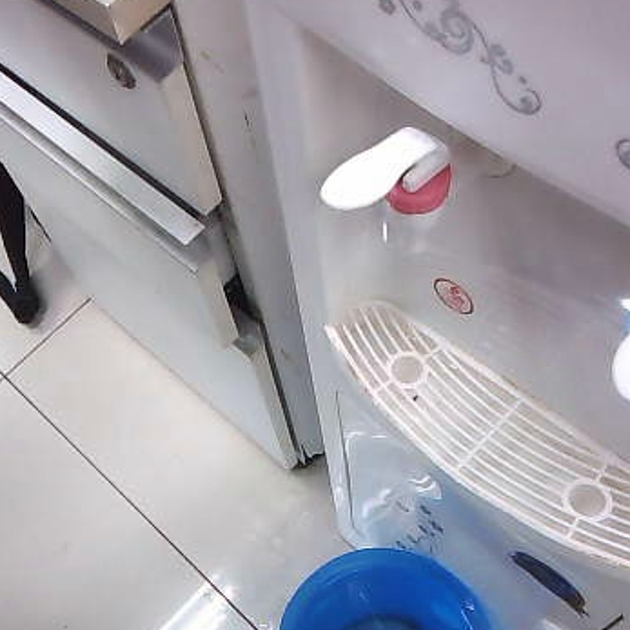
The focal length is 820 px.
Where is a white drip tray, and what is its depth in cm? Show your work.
Location: (474, 423)
Opposite edges: (475, 491), (536, 403)
Size in the image = √((536 − 475)² + (491 − 403)²) = 107 px
Real size ≈ 6.1 cm
Depth = focal length × real size / size in the image = 820 × 6.1 / 107 = 46.7 cm
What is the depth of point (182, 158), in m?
0.545
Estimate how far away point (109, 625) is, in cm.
109.3
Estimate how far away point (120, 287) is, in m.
0.986
